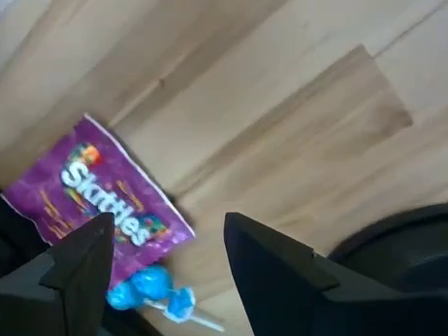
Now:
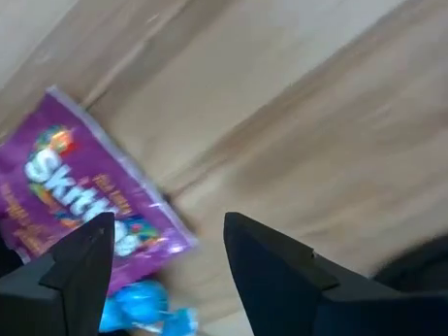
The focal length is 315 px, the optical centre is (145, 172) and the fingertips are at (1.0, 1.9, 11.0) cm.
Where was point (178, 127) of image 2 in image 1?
[183, 144]
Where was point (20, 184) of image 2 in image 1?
[57, 188]
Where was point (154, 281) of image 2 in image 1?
[161, 265]
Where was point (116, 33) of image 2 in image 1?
[137, 74]
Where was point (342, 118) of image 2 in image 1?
[305, 136]
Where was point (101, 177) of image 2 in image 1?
[122, 182]
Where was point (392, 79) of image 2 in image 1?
[340, 107]
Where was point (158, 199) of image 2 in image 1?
[166, 200]
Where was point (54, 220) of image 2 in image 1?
[84, 217]
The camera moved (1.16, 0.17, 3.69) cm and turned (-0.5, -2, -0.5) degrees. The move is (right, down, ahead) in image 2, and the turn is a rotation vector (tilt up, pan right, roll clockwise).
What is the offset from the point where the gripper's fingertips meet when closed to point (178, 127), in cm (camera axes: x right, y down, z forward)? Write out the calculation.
In image 1: (183, 144)
Lens distortion: small
With the camera's turn undone = (183, 144) rotated by (0.5, 2, 0.5) degrees = (194, 141)
Shift in x = 194 − 178 = 16 px
Pixels from centre = 194 − 145 = 49 px
Depth = (focal length × move right − pixels from centre × move ahead) / shift = (315 × 1.16 − 49 × 3.69) / 16 = (365.4 − 180.81) / 16 = 184.59 / 16 = 11.5 cm
Right of the camera = (x − centre x) × depth / focal length = (178 − 145) × 11.5 / 315 = 1.2 cm
Down from the camera = (y − centre y) × depth / focal length = (127 − 172) × 11.5 / 315 = -1.6 cm
Offset = (right, down, depth) − fingertips = (1.2, -1.6, 11.5) − (1.0, 1.9, 11.0) = (0.2, -3.5, 0.5) cm
Would closing now pinch that exact spot? no
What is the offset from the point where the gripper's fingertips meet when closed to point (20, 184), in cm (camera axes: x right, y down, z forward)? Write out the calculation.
In image 1: (57, 188)
Lens distortion: small
With the camera's turn undone = (57, 188) rotated by (0.5, 2, 0.5) degrees = (69, 184)
Shift in x = 69 − 20 = 49 px
Pixels from centre = 69 − 145 = -76 px
Depth = (focal length × move right − pixels from centre × move ahead) / shift = (315 × 1.16 − (-76) × 3.69) / 49 = (365.4 − (-280.44)) / 49 = 645.84 / 49 = 13.2 cm
Right of the camera = (x − centre x) × depth / focal length = (20 − 145) × 13.2 / 315 = -5.2 cm
Down from the camera = (y − centre y) × depth / focal length = (184 − 172) × 13.2 / 315 = 0.5 cm
Offset = (right, down, depth) − fingertips = (-5.2, 0.5, 13.2) − (1.0, 1.9, 11.0) = (-6.2, -1.4, 2.2) cm
Would closing now pinch that exact spot? no
